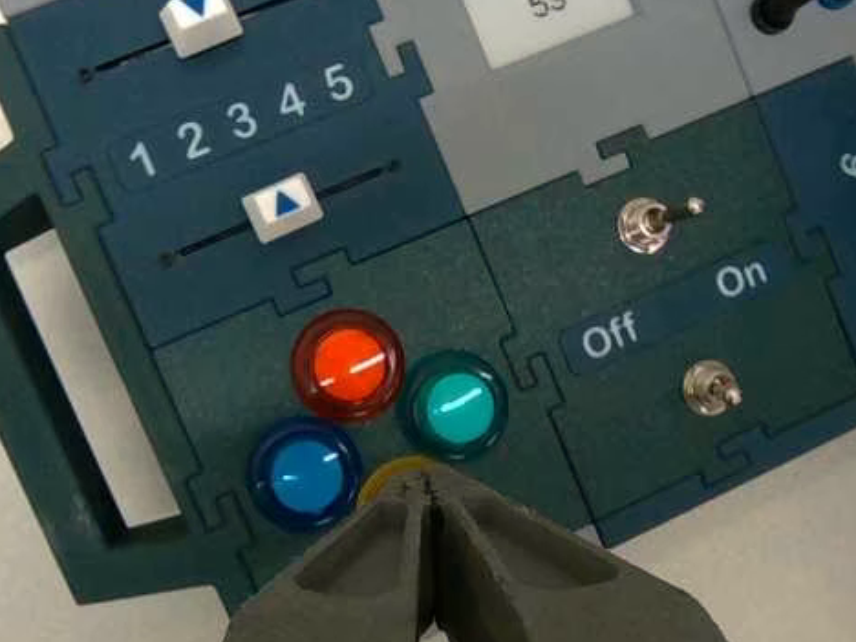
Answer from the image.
how wide the green button seen at <460, 399> is? Round it. Say it as you would aloud.
Answer: Two centimetres.
Tell me the distance from the viewpoint to the green button seen at <460, 399>. Round it. Say it as you would aloud.
Answer: Twenty-three centimetres.
